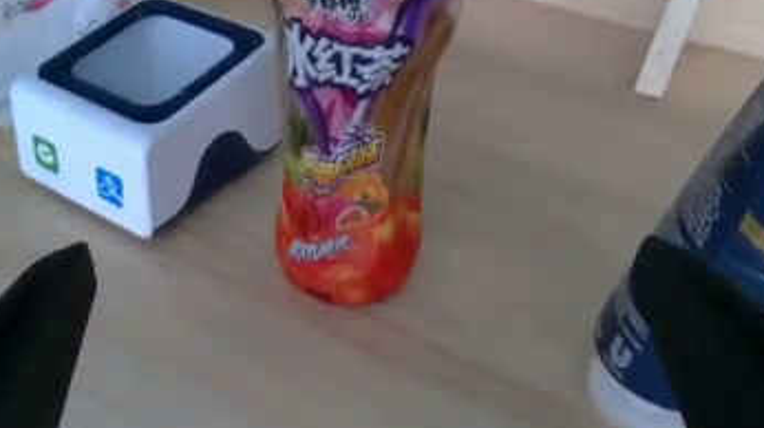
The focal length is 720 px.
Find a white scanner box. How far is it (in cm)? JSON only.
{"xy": [149, 109], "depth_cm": 33.3}
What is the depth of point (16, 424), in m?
0.090
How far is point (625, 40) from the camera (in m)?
0.515
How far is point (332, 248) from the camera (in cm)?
30.4
